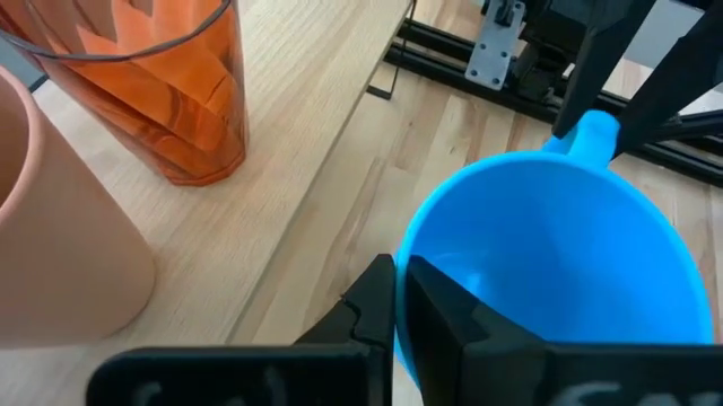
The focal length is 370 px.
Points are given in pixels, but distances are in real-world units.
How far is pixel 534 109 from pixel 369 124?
0.22m

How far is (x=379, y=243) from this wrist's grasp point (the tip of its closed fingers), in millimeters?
276

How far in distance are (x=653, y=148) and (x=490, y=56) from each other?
237 mm

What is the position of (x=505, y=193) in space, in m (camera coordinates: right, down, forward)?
(0.048, -0.005, 0.124)

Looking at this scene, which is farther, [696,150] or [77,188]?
[696,150]

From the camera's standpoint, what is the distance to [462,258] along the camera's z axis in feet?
0.50

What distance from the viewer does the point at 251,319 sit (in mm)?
338

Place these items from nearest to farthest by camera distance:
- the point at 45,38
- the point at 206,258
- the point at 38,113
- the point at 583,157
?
the point at 38,113 → the point at 583,157 → the point at 45,38 → the point at 206,258

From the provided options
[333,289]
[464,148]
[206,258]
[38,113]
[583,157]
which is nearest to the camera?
[38,113]

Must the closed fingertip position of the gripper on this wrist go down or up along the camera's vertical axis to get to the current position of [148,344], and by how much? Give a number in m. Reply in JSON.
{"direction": "down", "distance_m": 0.052}

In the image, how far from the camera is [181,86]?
0.500 ft

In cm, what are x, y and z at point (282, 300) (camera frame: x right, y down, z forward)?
(-7.8, 8.9, 34.8)

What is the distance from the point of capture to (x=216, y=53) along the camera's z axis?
156mm

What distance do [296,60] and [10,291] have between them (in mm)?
233

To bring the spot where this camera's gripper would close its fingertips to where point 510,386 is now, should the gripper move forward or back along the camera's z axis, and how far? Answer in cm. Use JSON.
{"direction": "back", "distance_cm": 6.7}

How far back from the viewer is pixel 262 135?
25.1cm

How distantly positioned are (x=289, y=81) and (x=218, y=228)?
12.4 centimetres

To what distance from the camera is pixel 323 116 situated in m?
0.26

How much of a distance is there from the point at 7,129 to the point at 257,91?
16.1 centimetres

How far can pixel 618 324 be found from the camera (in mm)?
119

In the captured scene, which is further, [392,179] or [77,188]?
[392,179]

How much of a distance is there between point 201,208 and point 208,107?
72 millimetres

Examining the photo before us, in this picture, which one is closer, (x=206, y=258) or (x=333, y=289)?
(x=206, y=258)

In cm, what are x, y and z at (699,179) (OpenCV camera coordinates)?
(43.3, -3.6, 46.7)

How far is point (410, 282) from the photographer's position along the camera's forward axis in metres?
0.09

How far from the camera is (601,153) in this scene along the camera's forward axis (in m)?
0.12

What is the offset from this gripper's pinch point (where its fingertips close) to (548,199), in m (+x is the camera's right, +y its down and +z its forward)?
(0.052, -0.022, 0.013)
